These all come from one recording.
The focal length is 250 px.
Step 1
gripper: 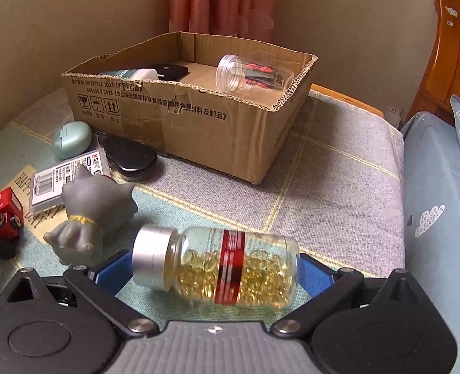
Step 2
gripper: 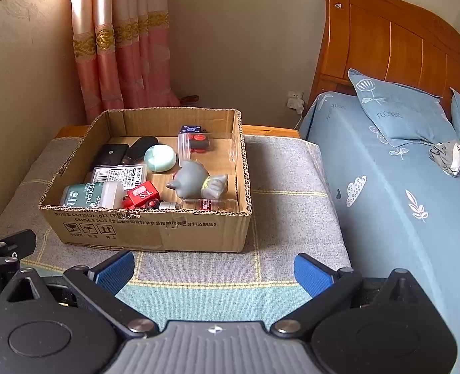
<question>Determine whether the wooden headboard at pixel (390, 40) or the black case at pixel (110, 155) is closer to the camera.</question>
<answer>The black case is nearer the lens.</answer>
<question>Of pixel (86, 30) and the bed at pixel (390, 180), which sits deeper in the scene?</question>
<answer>I'd go with the bed at pixel (390, 180).</answer>
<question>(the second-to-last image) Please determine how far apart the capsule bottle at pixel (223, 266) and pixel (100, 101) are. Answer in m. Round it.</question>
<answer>The distance is about 0.22 metres.</answer>
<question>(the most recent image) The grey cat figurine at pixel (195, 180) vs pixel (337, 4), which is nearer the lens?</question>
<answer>The closer one is the grey cat figurine at pixel (195, 180).</answer>
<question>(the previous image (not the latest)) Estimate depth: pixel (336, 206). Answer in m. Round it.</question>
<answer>About 0.22 metres.</answer>
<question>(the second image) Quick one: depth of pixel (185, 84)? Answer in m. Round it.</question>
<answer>I'd estimate 1.23 metres.</answer>
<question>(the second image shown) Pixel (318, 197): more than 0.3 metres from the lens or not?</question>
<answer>Yes.</answer>
